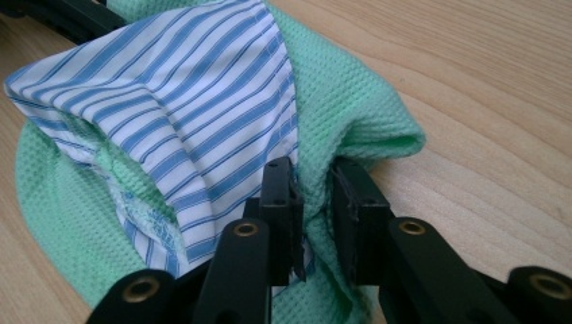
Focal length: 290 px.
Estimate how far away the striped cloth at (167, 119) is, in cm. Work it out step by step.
Actual span ~ 7.6 cm
Opposite edges: (102, 173), (277, 29)
Span in the image = sqrt((277 - 102)**2 + (173 - 29)**2) = 227 px
Distance = focal length * actual span / span in the image = 290 * 7.6 / 227 = 9.7 cm
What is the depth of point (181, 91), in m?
0.104
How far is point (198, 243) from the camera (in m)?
0.078
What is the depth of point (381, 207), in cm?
6.7
